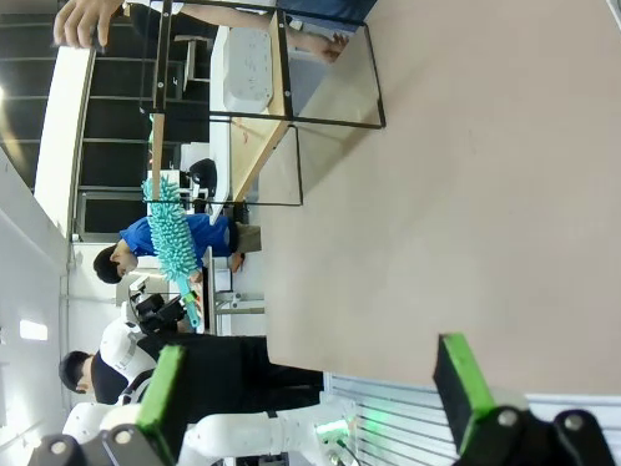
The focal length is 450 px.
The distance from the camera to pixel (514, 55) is 0.403 m.
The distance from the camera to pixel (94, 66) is 4.746 m.
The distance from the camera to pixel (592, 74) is 0.315 m.
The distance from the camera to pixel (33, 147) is 4.506 m.
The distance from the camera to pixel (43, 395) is 3.864 m.
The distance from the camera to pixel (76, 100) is 4.668 m.
